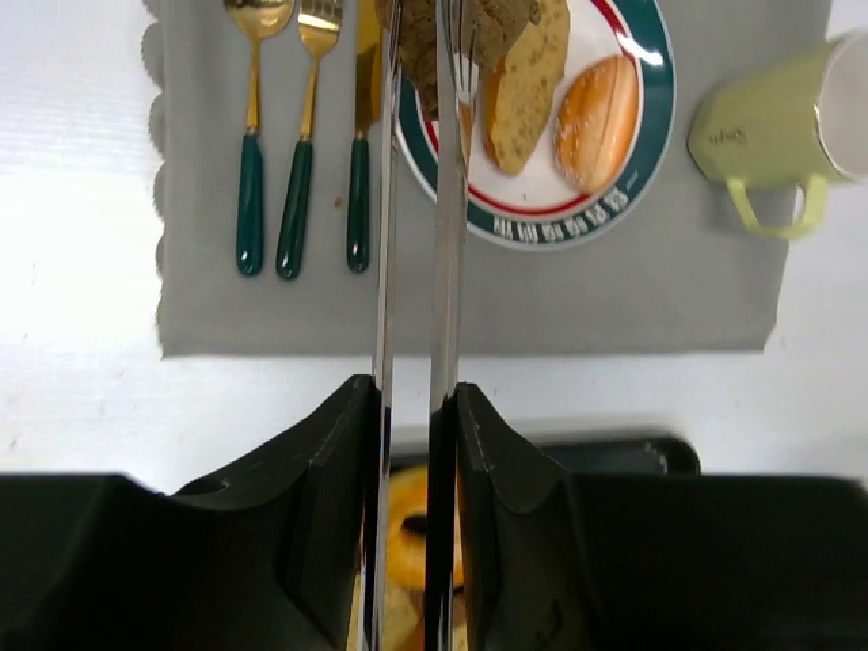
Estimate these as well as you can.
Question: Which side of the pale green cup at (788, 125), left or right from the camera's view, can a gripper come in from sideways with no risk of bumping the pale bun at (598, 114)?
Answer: Right

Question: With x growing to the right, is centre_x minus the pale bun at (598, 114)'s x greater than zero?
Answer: No

